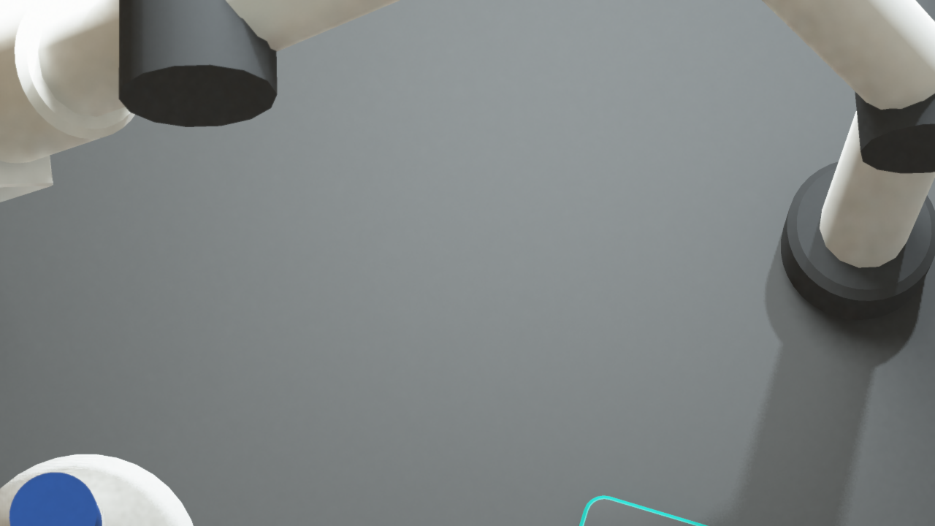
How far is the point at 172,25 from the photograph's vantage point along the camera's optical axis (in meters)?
0.936

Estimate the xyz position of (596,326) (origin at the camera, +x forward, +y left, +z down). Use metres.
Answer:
(1.316, -0.060, 0.030)

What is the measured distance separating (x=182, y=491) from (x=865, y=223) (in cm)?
33.3

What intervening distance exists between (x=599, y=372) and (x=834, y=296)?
0.114m

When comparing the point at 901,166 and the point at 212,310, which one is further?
the point at 212,310

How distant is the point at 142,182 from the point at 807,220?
1.032 ft

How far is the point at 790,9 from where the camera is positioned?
1.024 m

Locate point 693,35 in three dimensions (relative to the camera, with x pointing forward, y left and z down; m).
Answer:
(1.367, -0.110, -0.111)

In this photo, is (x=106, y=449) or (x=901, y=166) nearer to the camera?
(x=901, y=166)

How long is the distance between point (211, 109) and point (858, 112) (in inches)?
11.74

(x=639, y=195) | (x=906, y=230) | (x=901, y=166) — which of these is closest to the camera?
(x=901, y=166)

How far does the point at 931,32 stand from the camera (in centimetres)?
109.6

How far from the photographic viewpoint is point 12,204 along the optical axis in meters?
1.335

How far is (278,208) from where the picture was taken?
1.335 metres

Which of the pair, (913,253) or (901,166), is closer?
(901,166)

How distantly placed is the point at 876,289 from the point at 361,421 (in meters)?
0.244

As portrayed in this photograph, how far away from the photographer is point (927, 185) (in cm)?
120.7

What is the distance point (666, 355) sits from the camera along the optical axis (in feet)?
4.302

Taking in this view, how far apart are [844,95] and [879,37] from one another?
29.9 centimetres

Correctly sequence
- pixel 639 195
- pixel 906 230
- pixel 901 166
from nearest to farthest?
pixel 901 166, pixel 906 230, pixel 639 195

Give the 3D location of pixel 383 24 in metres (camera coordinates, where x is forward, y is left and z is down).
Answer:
(1.368, 0.041, -0.116)

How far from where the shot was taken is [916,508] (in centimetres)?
128.7

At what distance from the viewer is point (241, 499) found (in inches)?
50.65
